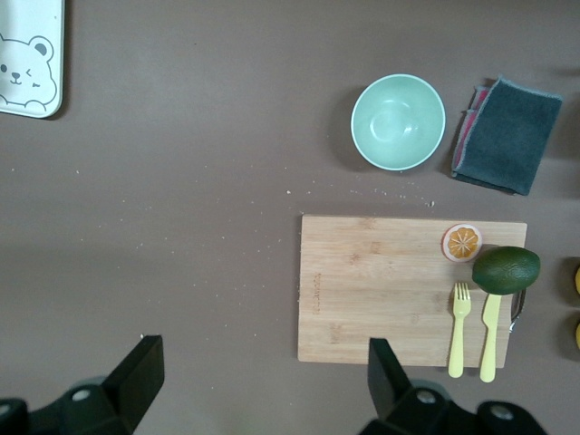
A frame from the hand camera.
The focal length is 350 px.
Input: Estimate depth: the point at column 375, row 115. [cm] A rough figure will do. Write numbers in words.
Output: Forty-nine centimetres.
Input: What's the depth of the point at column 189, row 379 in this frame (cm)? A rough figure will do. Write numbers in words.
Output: Fifty-nine centimetres.
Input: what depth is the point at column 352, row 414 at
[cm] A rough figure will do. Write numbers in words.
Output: Fifty-nine centimetres.
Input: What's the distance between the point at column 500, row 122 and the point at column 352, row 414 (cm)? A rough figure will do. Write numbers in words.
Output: Fifty-two centimetres.
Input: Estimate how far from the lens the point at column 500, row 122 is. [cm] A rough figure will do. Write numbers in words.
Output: Forty-eight centimetres.
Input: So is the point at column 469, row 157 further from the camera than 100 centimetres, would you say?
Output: No.
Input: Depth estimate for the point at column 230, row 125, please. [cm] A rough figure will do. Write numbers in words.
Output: Fifty-one centimetres.
